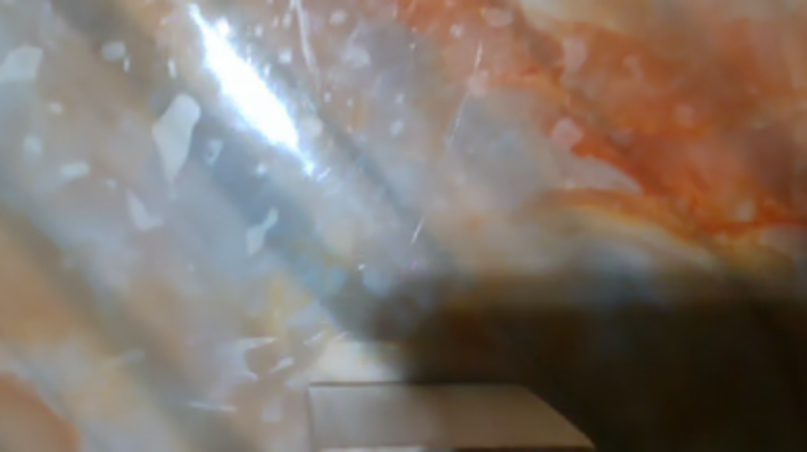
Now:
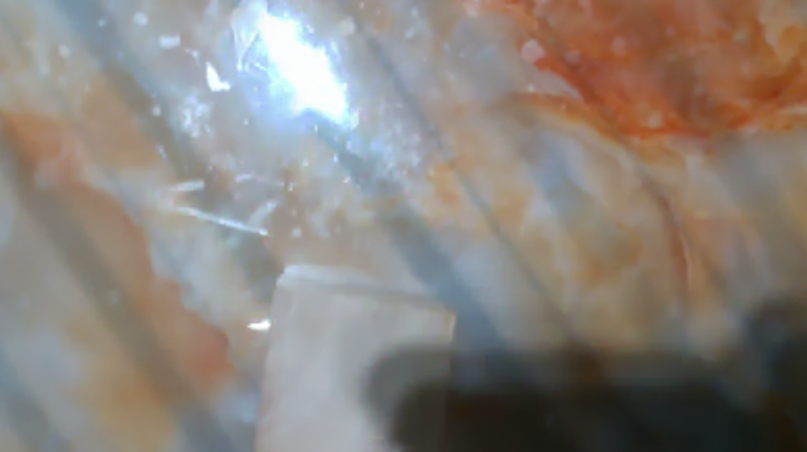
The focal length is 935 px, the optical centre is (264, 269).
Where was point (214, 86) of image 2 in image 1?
[142, 222]
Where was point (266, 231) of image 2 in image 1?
[235, 407]
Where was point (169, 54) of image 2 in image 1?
[75, 188]
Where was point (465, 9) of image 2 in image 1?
[468, 87]
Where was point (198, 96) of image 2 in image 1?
[121, 238]
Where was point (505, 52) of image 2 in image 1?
[528, 139]
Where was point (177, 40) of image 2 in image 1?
[84, 167]
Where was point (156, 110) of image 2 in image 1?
[68, 263]
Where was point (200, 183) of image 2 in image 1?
[138, 353]
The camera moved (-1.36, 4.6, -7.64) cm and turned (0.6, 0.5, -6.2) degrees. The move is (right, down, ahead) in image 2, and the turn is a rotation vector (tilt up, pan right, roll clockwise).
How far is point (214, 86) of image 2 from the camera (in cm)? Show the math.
Match in image 1: (142, 222)
Lens distortion: small
Corrected for the turn = (142, 222) rotated by (-0.6, -0.5, 6.2) degrees = (139, 218)
Parallax in y = 218 - 86 = 132 px
Pixels from centre = 218 - 269 = -51 px
Depth = (focal length * move down - pixels from centre * move ahead) / parallax = (935 * 4.6 - (-51) * (-7.64)) / 132 = (4301 - 389.64) / 132 = 3911.36 / 132 = 29.6 cm
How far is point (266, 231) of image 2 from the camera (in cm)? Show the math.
Match in image 1: (235, 407)
Lens distortion: small
Corrected for the turn = (235, 407) rotated by (-0.6, -0.5, 6.2) degrees = (211, 413)
Parallax in y = 413 - 231 = 182 px
Pixels from centre = 413 - 269 = 144 px
Depth = (focal length * move down - pixels from centre * move ahead) / parallax = (935 * 4.6 - 144 * (-7.64)) / 182 = (4301 - (-1100.16)) / 182 = 5401.16 / 182 = 29.7 cm
